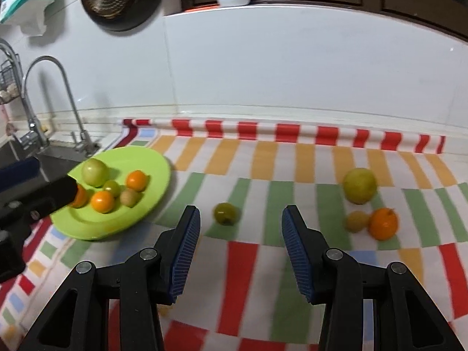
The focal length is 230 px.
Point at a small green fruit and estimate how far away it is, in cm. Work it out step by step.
Location: (227, 213)
Edge pixels: (213, 212), (239, 215)
Apparent size = sqrt((239 - 213)^2 + (215 - 212)^2) = 26 px
True size: about 3.2 cm
Distance from the camera = focal length * true size / apparent size = 230 * 3.2 / 26 = 28.3 cm
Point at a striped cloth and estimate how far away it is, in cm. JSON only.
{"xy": [256, 269], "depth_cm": 21.8}
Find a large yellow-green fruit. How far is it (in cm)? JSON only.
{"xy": [360, 185], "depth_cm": 26.3}
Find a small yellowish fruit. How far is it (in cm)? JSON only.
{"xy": [357, 221], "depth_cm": 23.5}
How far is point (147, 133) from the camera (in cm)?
48.6
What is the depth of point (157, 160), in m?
0.367
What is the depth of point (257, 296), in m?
0.190
